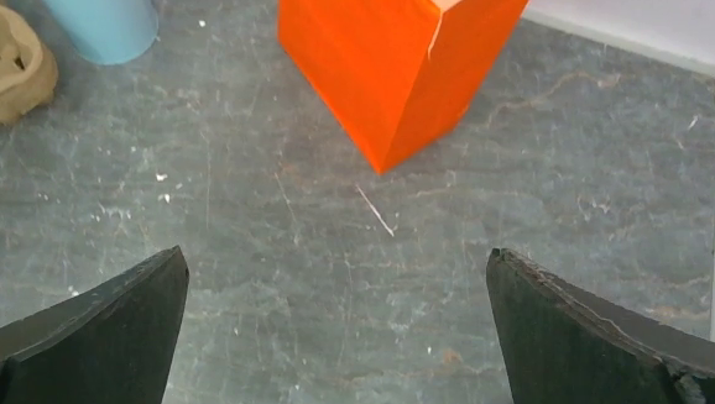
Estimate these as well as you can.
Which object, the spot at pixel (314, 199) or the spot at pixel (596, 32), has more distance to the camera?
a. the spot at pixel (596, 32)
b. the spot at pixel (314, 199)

a.

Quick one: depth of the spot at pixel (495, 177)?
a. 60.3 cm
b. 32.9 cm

a.

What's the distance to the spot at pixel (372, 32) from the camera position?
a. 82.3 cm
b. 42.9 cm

b.

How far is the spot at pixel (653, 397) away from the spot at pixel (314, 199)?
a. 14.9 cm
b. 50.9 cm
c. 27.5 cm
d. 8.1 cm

b.

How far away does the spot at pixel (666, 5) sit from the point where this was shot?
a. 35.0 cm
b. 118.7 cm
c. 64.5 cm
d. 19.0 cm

c.

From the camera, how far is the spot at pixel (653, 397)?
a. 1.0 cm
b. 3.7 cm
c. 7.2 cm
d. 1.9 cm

c.

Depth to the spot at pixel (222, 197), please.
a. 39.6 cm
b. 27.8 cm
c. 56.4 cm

c.

